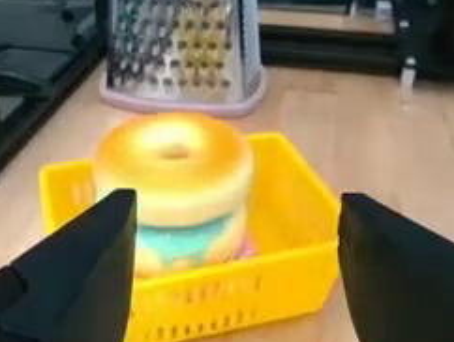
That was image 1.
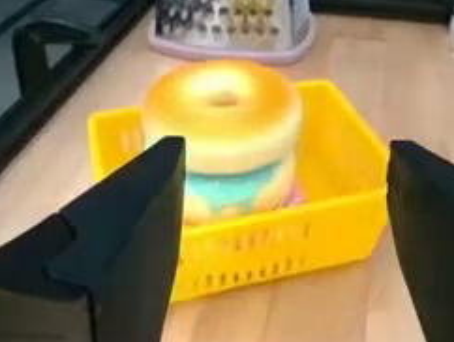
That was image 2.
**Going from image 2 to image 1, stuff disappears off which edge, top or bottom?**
bottom

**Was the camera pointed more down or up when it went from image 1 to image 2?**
down

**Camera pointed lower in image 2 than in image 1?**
yes

